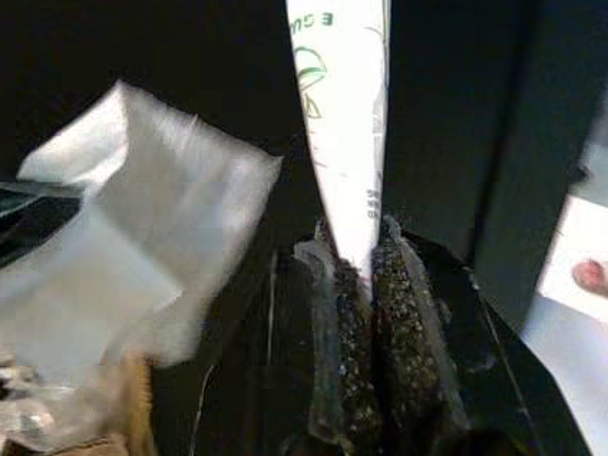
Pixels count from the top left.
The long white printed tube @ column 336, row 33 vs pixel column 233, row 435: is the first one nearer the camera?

no

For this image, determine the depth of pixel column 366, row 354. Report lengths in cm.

That's 7.0cm.

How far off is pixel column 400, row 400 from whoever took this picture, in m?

Looks like 0.066m.

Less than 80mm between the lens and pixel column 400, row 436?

yes

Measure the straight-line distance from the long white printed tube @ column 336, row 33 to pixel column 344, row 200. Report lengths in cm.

roughly 2.7cm

